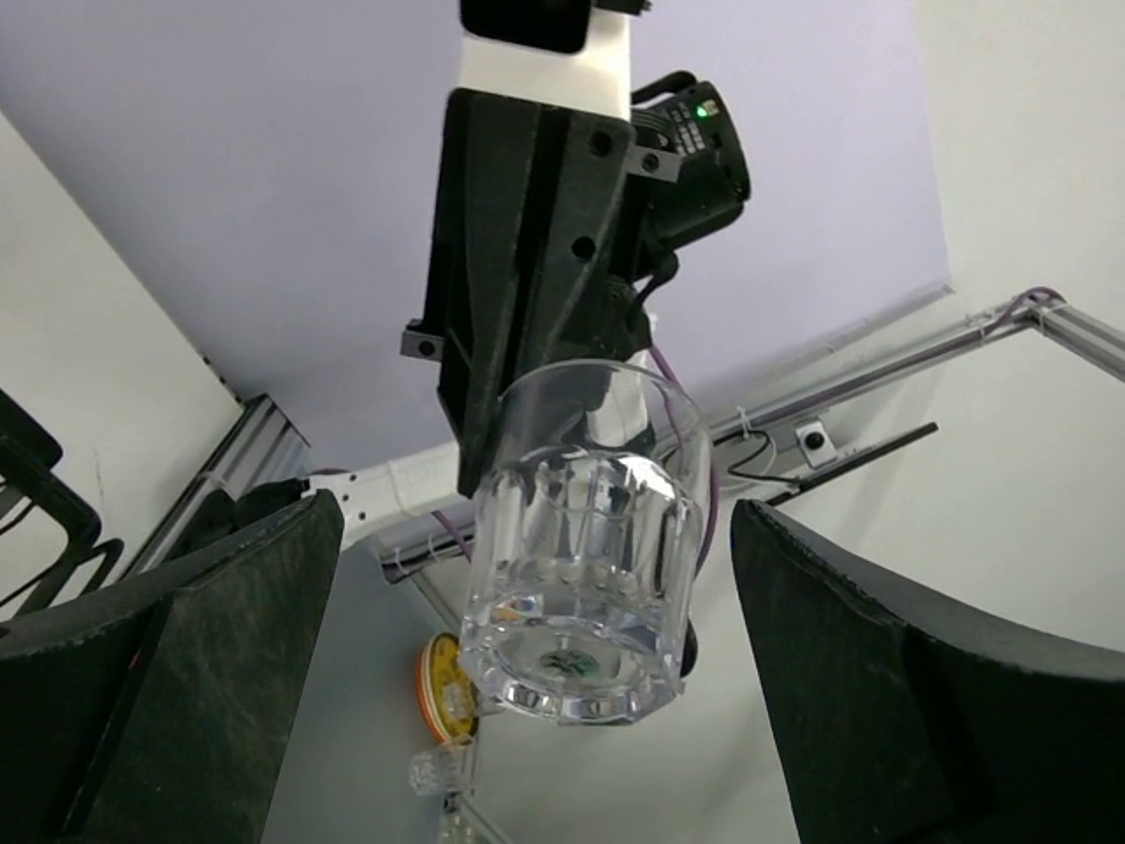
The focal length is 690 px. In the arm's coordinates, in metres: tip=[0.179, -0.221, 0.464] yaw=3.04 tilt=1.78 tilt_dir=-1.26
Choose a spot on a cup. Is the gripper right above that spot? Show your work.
Cup: pixel (589, 528)
Going straight down, the gripper lands at: (532, 508)
Gap right in the picture ≈ 0.008 m
Gap up in the picture ≈ -0.005 m
Picture right, in the arm's axes = (cos(yaw), sin(yaw)) = (cos(3.04), sin(3.04)) = (-0.995, 0.101)
Picture up, in the arm's axes = (-sin(yaw), cos(yaw)) = (-0.101, -0.995)
Move = gap right × picture right + gap up × picture up = 0.008 × (-0.995, 0.101) + (-0.005) × (-0.101, -0.995) = (-0.007, 0.006) m
Goal = tip + move = (0.179, -0.221) + (-0.007, 0.006) = (0.172, -0.215) m
Distance to move = √((-0.007)² + 0.006²) = 0.009 m
Lined up (within 0.02 m)? 0.009 < 0.02, so yes
